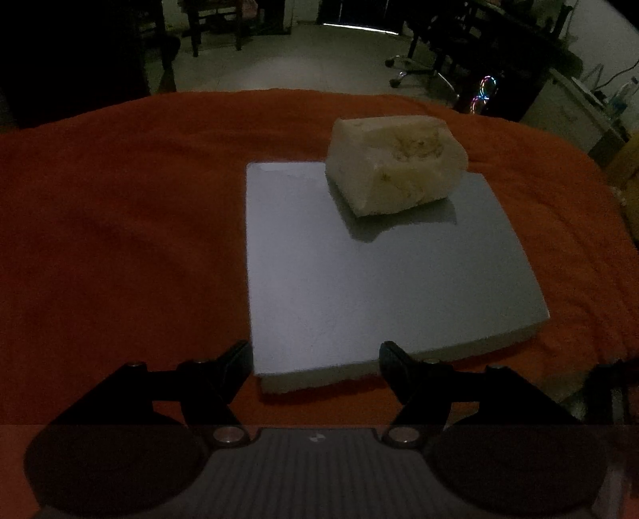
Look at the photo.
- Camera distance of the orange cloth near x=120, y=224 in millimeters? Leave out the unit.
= 322
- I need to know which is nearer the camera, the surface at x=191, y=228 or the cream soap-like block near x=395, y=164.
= cream soap-like block near x=395, y=164
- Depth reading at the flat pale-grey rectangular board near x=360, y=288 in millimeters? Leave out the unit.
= 283
